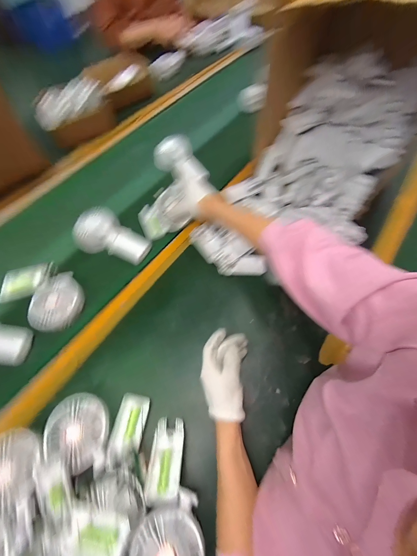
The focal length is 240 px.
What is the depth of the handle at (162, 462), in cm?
35.9
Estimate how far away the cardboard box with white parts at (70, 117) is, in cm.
77.7
